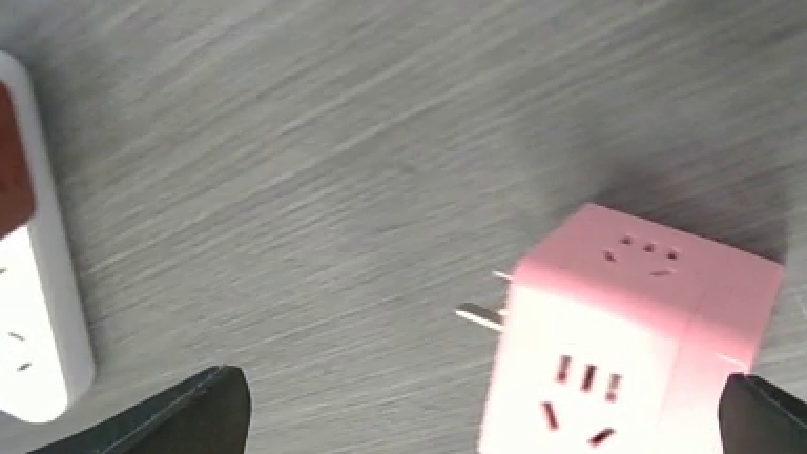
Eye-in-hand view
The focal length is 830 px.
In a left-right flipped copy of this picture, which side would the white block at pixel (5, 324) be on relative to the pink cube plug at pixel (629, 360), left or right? right
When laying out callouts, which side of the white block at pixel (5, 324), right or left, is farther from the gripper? left
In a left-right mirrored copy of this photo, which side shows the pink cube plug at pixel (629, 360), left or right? left
